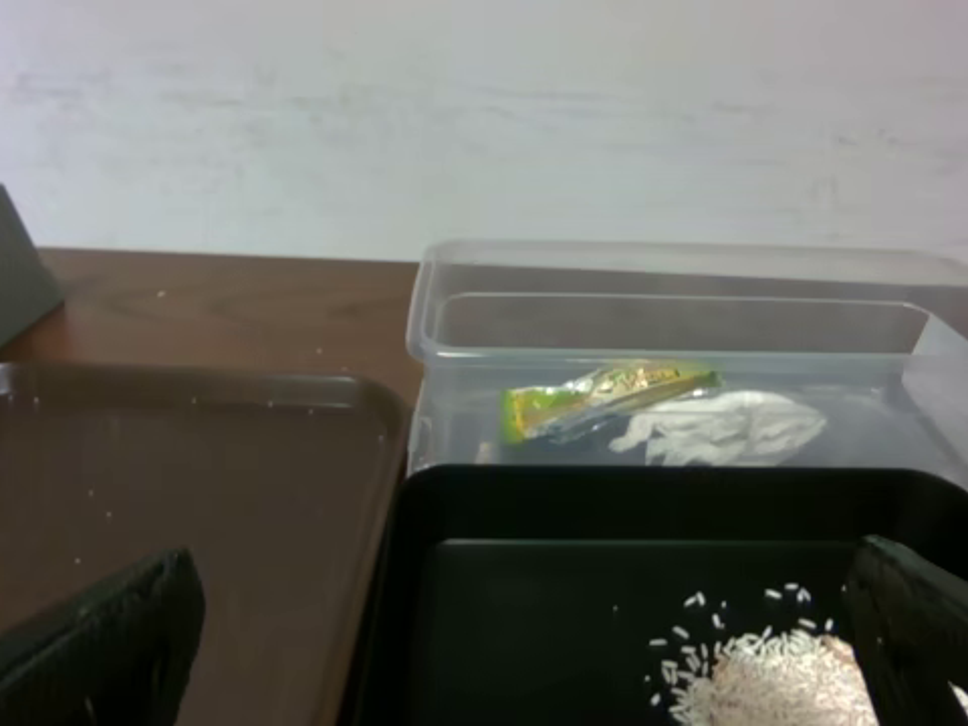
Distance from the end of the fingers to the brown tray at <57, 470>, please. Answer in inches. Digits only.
14.0

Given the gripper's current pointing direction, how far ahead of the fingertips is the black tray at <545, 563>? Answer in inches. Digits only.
6.7

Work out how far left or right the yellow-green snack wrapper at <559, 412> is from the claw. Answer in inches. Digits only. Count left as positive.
-1.0

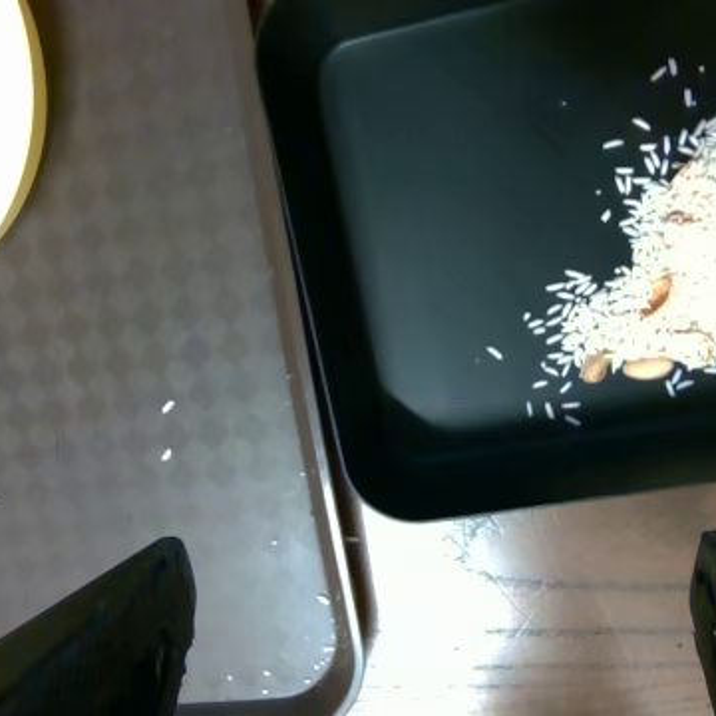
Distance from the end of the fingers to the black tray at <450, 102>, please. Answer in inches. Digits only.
7.7

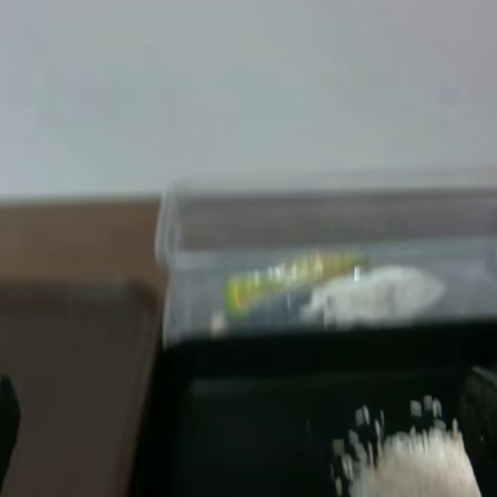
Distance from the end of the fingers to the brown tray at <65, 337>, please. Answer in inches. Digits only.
12.3

